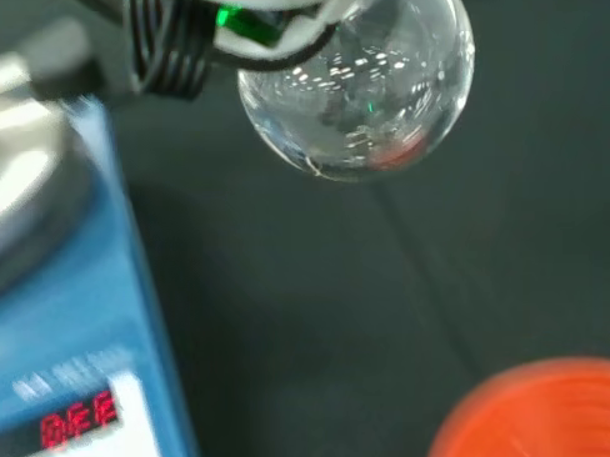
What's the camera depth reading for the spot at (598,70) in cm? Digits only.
44.6

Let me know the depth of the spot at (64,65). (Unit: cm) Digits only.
31.1

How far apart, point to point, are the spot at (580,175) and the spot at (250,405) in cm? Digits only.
19.9

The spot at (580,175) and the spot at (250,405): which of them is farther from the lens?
spot at (580,175)

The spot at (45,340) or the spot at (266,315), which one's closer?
spot at (45,340)

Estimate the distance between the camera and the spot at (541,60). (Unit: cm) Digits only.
46.5

